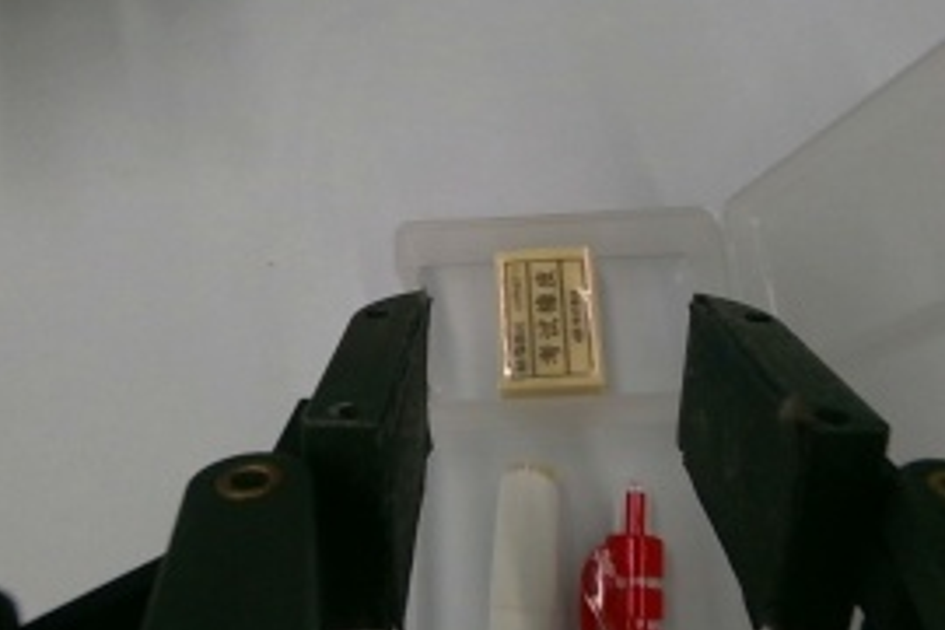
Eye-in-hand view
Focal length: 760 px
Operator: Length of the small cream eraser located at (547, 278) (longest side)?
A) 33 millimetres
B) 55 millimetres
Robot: A
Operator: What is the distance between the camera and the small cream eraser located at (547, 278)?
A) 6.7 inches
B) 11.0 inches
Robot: A
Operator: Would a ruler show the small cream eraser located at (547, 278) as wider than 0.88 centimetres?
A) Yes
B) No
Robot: A
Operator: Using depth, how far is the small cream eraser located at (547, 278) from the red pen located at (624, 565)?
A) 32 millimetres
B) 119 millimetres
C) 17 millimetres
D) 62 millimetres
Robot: D
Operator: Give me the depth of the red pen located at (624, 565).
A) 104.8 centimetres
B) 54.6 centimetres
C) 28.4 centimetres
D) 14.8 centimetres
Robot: D
